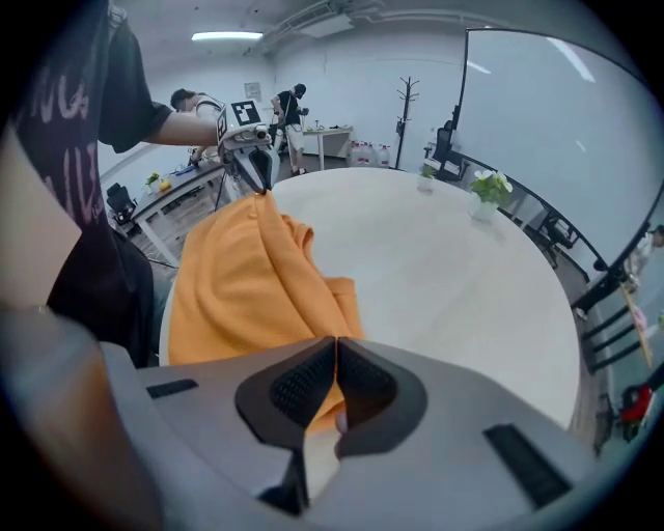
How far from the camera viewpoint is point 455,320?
0.609 ft

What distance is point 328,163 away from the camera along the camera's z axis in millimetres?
3192

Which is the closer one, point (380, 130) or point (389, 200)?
point (389, 200)

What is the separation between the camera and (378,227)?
1.076 feet

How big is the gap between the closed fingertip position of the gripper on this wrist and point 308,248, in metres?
0.184

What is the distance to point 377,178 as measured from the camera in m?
0.541

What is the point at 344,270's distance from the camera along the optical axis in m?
0.249

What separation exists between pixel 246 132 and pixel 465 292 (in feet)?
1.629

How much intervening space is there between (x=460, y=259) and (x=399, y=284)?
15.7 cm

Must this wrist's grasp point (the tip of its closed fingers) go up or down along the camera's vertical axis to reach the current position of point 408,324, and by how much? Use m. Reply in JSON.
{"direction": "down", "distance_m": 0.028}

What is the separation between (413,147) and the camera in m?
2.203

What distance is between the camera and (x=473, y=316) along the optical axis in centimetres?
18.7

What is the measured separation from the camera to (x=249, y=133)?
232mm

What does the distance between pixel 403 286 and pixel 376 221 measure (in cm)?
17.6

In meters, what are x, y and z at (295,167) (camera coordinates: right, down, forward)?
(-0.814, -1.841, 2.693)

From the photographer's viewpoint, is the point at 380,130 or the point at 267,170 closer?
the point at 267,170

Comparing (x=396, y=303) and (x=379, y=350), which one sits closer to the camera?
(x=379, y=350)

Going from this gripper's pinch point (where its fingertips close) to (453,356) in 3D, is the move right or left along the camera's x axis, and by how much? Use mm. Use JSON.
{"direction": "right", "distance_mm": 156}

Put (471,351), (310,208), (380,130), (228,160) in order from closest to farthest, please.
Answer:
1. (471,351)
2. (228,160)
3. (310,208)
4. (380,130)

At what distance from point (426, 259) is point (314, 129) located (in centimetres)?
367.8

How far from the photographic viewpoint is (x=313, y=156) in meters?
3.675

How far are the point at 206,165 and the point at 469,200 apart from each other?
180.8cm

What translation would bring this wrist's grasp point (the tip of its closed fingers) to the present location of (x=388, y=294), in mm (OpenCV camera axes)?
(82, -7, 113)

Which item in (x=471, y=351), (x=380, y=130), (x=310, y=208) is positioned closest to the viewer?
(x=471, y=351)

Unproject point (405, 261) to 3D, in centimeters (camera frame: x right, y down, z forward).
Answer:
(11.9, -0.1, 26.2)

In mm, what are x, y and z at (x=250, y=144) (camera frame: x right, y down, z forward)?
(-174, -238, 246)

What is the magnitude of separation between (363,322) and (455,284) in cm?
17.6
